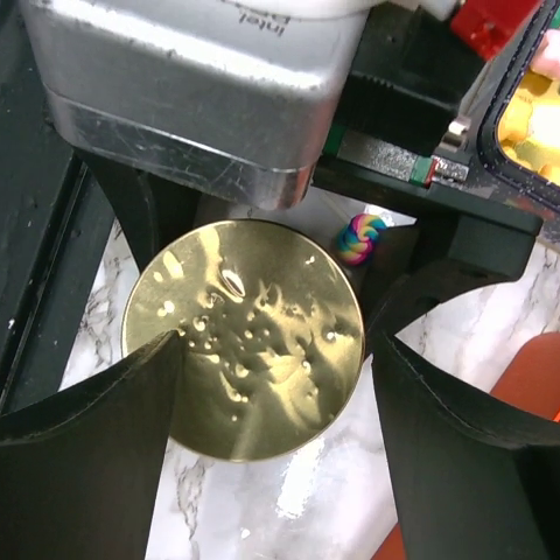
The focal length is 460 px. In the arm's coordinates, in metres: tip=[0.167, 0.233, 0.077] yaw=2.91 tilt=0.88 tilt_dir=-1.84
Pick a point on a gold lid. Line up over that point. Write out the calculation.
Gold lid: pixel (263, 306)
Spot straight below the gripper: (275, 341)
Error right in the image ≈ -0.004 m
Error up in the image ≈ 0.011 m
Image right, in the arm's axes = (cos(yaw), sin(yaw)) = (cos(2.91), sin(2.91)) = (-0.973, 0.230)
Image up, in the arm's axes = (-sin(yaw), cos(yaw)) = (-0.230, -0.973)
Move = error right × image right + error up × image up = -0.004 × (-0.973, 0.230) + 0.011 × (-0.230, -0.973) = (0.001, -0.012) m
New position = tip + move = (0.167, 0.233) + (0.001, -0.012) = (0.168, 0.221) m
Length of the move = √(0.001² + (-0.012)²) = 0.012 m
Lined up already (within 0.02 m)? 0.012 < 0.02, so yes
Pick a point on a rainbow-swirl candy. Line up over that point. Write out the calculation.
Rainbow-swirl candy: pixel (356, 239)
Spot straight below the gripper: (275, 341)
Error right in the image ≈ 0.039 m
Error up in the image ≈ 0.040 m
Image right, in the arm's axes = (cos(yaw), sin(yaw)) = (cos(2.91), sin(2.91)) = (-0.973, 0.230)
Image up, in the arm's axes = (-sin(yaw), cos(yaw)) = (-0.230, -0.973)
Move = error right × image right + error up × image up = 0.039 × (-0.973, 0.230) + 0.040 × (-0.230, -0.973) = (-0.047, -0.030) m
New position = tip + move = (0.167, 0.233) + (-0.047, -0.030) = (0.120, 0.203) m
Length of the move = √((-0.047)² + (-0.030)²) = 0.056 m
Lined up already (within 0.02 m)? 0.056 ≥ 0.02, so no
